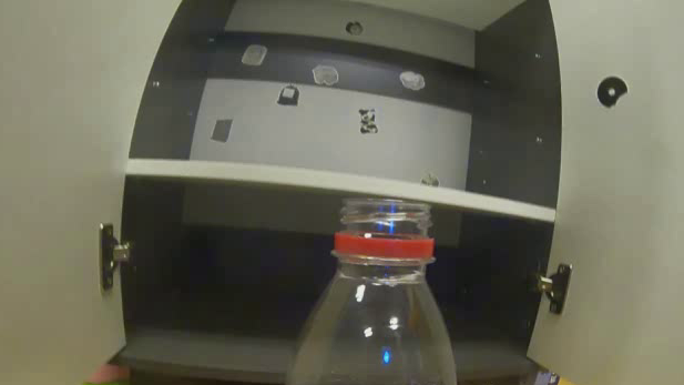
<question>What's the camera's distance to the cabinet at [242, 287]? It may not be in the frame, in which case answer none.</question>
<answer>0.50 meters</answer>
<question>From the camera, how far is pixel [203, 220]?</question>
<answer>0.50 meters</answer>
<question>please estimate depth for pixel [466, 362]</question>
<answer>0.30 meters</answer>
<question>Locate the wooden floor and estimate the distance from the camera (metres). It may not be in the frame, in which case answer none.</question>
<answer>none</answer>
